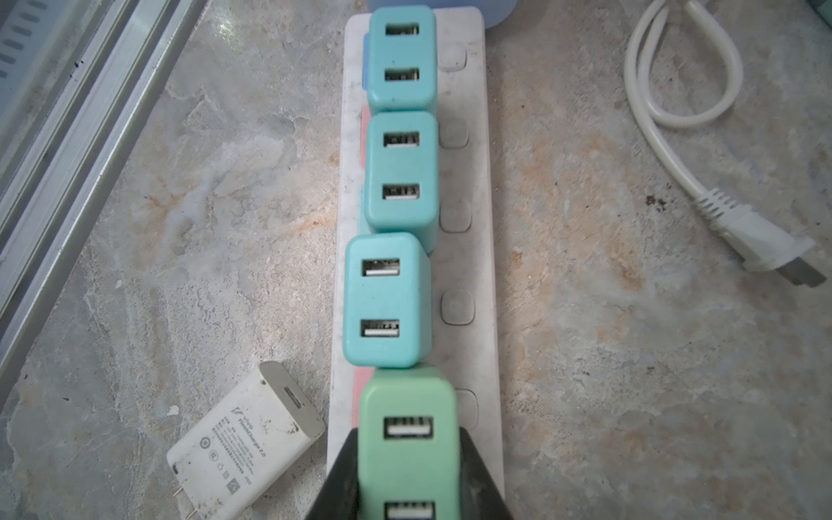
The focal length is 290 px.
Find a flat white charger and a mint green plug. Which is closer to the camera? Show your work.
Flat white charger: pixel (246, 444), depth ≈ 14.1 cm
Mint green plug: pixel (407, 446), depth ≈ 7.7 cm
Depths: 7.7 < 14.1
Answer: mint green plug
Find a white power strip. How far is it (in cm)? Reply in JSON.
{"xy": [468, 265], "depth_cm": 14.6}
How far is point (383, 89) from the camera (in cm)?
10.6
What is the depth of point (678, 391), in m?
0.160
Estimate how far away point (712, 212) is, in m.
0.167
